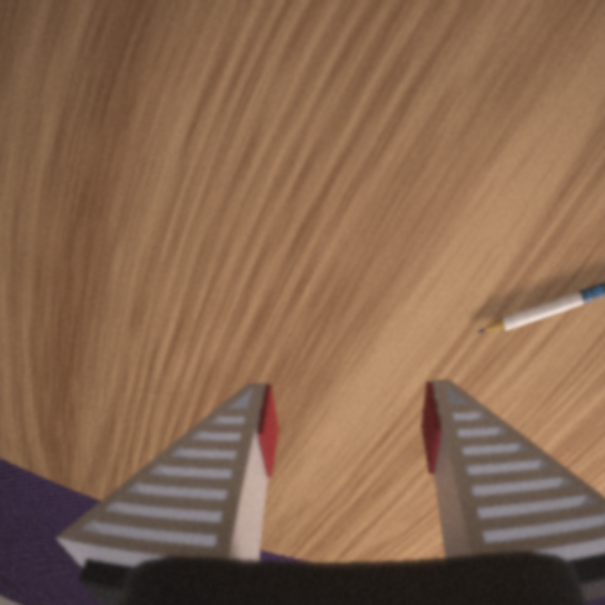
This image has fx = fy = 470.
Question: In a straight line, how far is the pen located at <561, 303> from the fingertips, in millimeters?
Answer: 164 millimeters

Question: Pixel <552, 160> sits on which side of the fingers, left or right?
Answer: Right

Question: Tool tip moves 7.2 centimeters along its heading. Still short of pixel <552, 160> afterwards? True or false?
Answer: True

